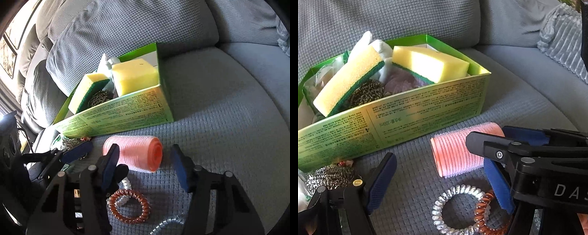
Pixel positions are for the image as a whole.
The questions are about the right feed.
Prompt: depth of the steel scourer located at (365, 94)
[inches]
Response: The depth is 5.7 in.

Prompt: How far is the green box located at (387, 125) beyond pixel (499, 142) as seen from the camera? [inches]
Response: 1.7 in.

Prompt: What distance is there between the steel scourer located at (365, 94) and the green box located at (387, 125)? [inches]
Response: roughly 2.1 in

Prompt: Estimate how far from the lens pixel (500, 47) is. [inches]
Response: Its depth is about 16.6 in.

Prompt: Depth reading at pixel (543, 71)? [inches]
Response: Estimated at 13.5 in.

Prompt: Find the depth of pixel (510, 61). [inches]
Response: Around 14.7 in.

